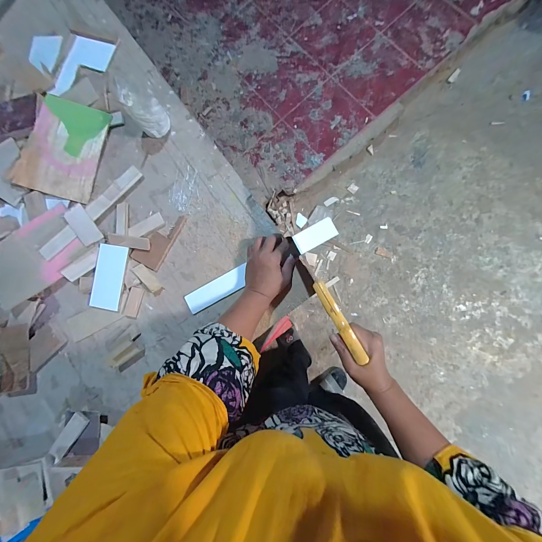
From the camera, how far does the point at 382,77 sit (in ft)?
3.615

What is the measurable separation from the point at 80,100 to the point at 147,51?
3.158ft

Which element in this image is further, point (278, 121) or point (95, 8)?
point (278, 121)

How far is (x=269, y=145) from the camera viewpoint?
1.145m

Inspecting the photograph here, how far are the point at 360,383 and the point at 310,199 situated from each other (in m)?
0.997

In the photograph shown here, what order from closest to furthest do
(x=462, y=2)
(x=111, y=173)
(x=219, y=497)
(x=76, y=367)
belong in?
(x=219, y=497)
(x=76, y=367)
(x=111, y=173)
(x=462, y=2)

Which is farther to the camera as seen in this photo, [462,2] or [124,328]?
[462,2]

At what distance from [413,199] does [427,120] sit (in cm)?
37.5

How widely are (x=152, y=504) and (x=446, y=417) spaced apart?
1.309m

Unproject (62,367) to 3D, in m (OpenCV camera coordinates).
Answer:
(-0.438, 0.202, 0.519)

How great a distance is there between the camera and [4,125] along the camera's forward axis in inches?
22.14

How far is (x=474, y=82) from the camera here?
1.143 meters

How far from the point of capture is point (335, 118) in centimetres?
111.2

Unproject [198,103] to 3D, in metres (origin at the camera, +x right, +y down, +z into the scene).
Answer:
(-0.351, -0.815, 1.200)

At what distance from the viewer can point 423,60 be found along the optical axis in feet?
3.535

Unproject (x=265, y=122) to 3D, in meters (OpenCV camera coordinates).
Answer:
(-0.024, -0.691, 1.152)

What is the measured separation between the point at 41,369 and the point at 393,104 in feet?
4.948

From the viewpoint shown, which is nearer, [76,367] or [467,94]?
[76,367]

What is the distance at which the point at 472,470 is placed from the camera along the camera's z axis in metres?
0.308

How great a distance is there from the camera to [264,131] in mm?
1149

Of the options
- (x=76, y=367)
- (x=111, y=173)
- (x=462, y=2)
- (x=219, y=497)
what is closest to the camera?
(x=219, y=497)

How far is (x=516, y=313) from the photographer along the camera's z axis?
106.0 centimetres

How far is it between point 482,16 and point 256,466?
5.784 ft
